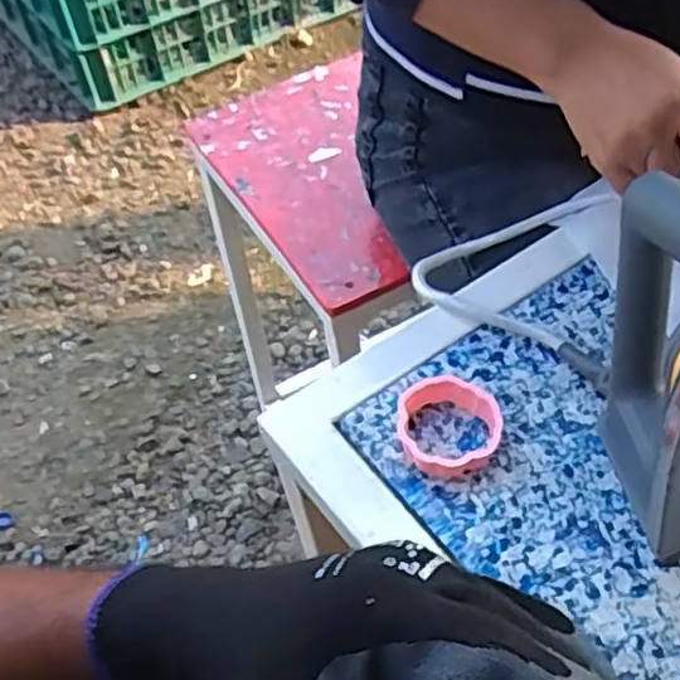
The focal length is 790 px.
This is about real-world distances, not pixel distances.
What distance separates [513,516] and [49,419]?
1212mm

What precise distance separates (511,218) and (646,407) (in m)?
0.213

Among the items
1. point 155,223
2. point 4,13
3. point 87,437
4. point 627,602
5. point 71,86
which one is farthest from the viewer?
point 4,13

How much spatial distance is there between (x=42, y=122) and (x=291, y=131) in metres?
1.425

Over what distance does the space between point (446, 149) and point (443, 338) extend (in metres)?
0.168

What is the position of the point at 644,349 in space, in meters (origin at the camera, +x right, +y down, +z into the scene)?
(0.155, 0.005, 0.385)

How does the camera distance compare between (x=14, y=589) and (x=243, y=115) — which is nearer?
(x=14, y=589)

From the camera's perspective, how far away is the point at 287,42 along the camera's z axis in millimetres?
2221

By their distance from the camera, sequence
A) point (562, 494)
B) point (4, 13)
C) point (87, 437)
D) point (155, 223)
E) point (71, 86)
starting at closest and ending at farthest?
point (562, 494)
point (87, 437)
point (155, 223)
point (71, 86)
point (4, 13)

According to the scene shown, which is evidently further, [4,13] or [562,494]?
[4,13]

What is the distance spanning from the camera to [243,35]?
2162mm

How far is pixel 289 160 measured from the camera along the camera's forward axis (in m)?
0.794

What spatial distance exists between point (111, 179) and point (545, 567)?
1689mm

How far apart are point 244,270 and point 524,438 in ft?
3.701

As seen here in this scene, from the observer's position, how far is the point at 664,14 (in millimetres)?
500

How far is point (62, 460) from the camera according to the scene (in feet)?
4.548

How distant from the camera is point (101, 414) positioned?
1.457m

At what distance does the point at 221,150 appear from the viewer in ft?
2.685

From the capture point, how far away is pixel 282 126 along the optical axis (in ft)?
2.709

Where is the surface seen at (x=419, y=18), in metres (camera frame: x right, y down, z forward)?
(0.051, -0.193, 0.499)

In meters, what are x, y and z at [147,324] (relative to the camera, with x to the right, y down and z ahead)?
(-0.359, -0.023, 1.578)

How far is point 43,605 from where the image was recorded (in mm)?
322

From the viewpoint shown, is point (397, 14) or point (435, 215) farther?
point (435, 215)
